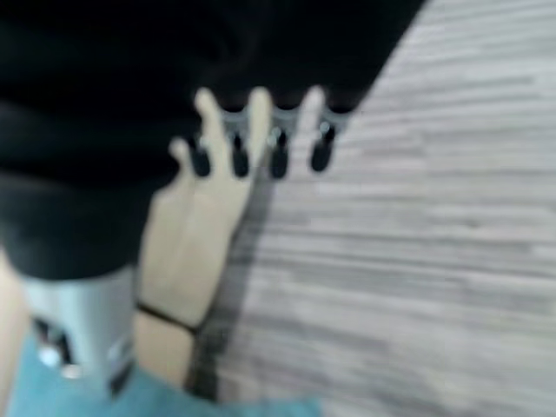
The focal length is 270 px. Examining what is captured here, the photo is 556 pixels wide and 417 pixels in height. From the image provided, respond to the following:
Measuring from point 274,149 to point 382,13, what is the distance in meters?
0.075

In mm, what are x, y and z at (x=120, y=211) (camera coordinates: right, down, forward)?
(-37, -3, 71)

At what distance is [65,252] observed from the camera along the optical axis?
7.7 centimetres

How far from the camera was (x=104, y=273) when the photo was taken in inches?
3.28

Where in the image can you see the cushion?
[175, 405]

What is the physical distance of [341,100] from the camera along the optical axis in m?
0.088

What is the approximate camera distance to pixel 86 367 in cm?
11.6

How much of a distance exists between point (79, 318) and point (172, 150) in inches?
2.56

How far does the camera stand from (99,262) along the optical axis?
0.265 ft

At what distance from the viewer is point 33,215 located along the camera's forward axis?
0.073m

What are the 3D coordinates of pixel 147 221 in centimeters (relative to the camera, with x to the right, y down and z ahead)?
(-3.5, 0.0, 8.2)

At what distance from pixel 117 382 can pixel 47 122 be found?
0.434 ft

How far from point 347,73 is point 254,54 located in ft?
0.093

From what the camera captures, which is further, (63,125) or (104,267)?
(104,267)

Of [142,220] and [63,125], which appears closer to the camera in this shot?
[63,125]

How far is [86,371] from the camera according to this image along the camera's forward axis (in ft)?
0.395

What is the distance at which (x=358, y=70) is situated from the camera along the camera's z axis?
0.256ft
